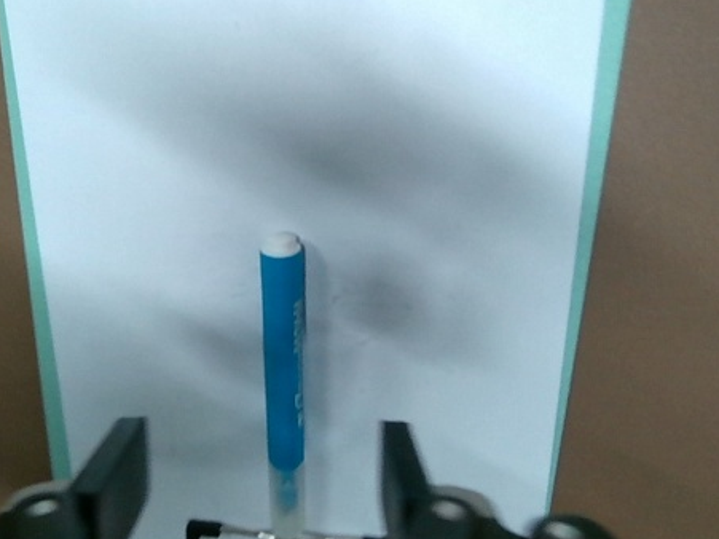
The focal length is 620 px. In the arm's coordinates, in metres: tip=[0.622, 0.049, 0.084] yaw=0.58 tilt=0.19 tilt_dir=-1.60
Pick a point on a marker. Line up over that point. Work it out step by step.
Marker: at (284, 353)
Spot straight below the gripper: (298, 333)
Offset right in the image ≈ -0.005 m
Offset up in the image ≈ -0.008 m
Image right, in the arm's axes = (cos(yaw), sin(yaw)) = (cos(0.58), sin(0.58)) = (0.836, 0.548)
Image up, in the arm's axes = (-sin(yaw), cos(yaw)) = (-0.548, 0.836)
Move = offset right × image right + offset up × image up = -0.005 × (0.836, 0.548) + (-0.008) × (-0.548, 0.836) = (0.000, -0.009) m
Target = tip + move = (0.622, 0.049) + (0.000, -0.009) = (0.622, 0.040) m
Length of the move = √(0.000² + (-0.009)²) = 0.009 m
Lined up before moving (within 0.02 m)? 0.009 < 0.02, so yes
